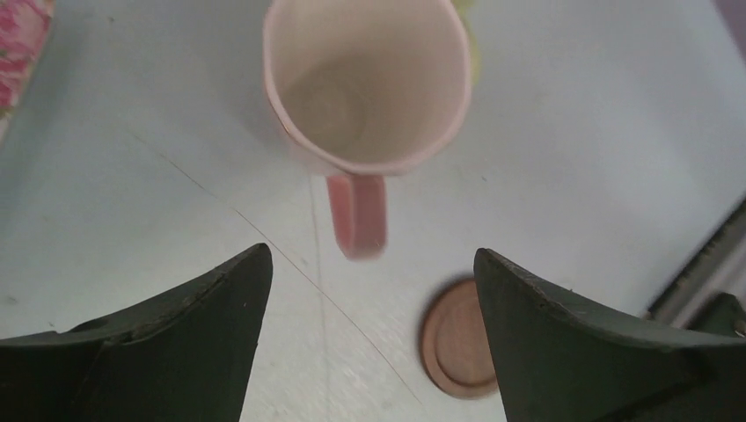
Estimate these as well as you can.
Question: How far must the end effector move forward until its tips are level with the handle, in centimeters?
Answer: 1.5 centimeters

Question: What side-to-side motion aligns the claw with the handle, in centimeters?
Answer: left by 0.5 centimeters

